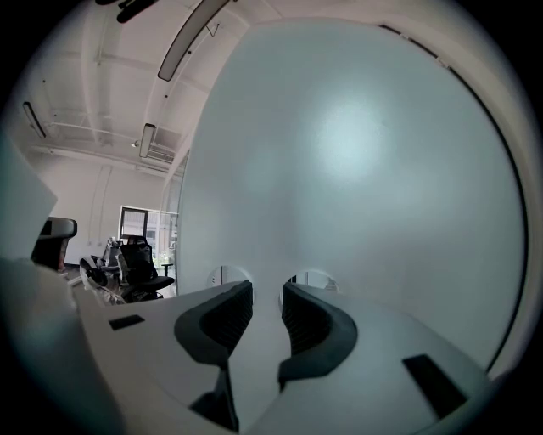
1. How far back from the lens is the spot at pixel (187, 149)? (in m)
1.782 meters
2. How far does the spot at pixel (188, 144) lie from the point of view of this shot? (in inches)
72.2 inches
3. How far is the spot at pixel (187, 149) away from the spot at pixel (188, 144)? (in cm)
15.0 centimeters
